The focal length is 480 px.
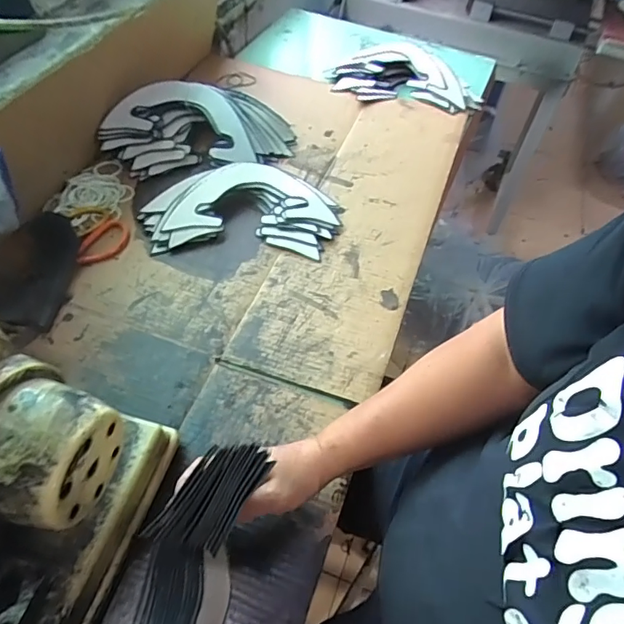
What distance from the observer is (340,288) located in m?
0.66

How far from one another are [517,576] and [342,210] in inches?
22.98

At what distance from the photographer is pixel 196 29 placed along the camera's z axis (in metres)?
0.94

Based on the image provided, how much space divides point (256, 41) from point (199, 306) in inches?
33.42

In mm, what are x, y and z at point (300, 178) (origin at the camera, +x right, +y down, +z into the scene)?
(-18, -217, 788)

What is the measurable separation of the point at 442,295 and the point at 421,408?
1049 millimetres

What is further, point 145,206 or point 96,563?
point 145,206

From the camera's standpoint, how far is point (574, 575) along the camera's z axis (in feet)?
0.76

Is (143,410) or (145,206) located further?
(145,206)

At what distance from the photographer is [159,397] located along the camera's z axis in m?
0.56

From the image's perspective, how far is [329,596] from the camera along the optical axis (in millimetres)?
1087

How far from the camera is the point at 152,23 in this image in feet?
2.51

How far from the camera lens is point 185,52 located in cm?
96.0

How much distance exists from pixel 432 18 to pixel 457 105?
0.58m

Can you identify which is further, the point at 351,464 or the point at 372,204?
the point at 372,204

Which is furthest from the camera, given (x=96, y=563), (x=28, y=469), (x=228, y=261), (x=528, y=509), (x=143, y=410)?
(x=228, y=261)

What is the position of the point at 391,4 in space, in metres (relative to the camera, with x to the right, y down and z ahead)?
(0.223, -0.860, 1.371)

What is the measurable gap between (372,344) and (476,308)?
929 mm

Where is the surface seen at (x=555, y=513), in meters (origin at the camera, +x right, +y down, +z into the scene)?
(0.129, 0.107, 0.251)

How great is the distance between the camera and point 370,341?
0.61 meters

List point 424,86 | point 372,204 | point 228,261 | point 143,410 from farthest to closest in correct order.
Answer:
point 424,86, point 372,204, point 228,261, point 143,410

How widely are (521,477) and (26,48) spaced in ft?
2.84

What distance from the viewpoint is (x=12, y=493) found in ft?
1.03
